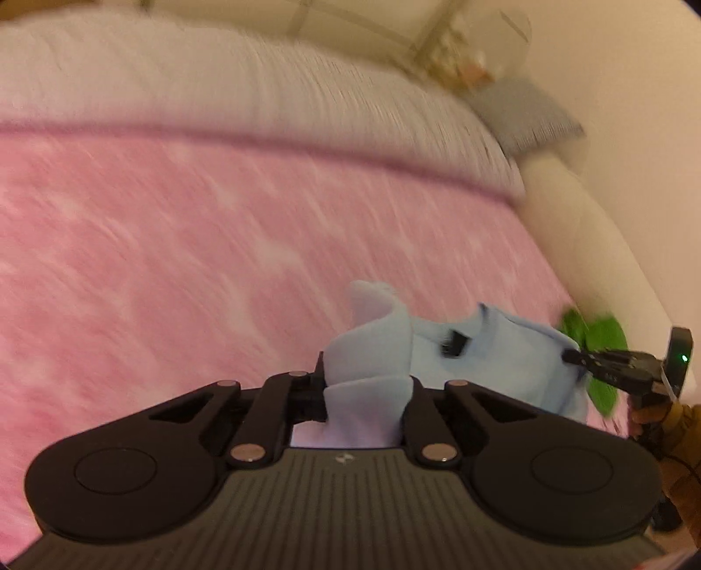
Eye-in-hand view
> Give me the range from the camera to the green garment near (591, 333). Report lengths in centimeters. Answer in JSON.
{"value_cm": 71.7}
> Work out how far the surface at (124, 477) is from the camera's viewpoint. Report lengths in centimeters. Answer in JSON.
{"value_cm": 4.8}
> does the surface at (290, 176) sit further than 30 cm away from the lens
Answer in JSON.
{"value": true}
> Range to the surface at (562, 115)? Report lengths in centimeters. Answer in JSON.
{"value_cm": 92.8}
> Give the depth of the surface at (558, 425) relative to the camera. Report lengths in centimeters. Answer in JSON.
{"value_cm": 6.6}
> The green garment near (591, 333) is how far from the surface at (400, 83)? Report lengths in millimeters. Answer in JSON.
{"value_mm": 920}
